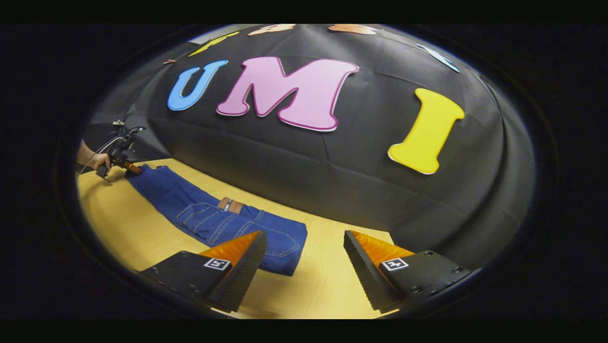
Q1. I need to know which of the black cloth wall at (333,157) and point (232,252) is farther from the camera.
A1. the black cloth wall at (333,157)

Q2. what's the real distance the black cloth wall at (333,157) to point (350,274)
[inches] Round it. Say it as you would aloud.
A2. fourteen inches

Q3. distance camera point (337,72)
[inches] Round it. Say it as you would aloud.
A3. thirteen inches

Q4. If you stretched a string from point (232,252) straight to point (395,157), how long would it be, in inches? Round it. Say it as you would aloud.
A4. seventeen inches

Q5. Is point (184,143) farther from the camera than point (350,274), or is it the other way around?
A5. point (184,143)

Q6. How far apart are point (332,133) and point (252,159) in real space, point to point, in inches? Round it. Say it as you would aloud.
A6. ten inches

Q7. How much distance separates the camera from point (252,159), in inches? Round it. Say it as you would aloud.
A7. eighteen inches

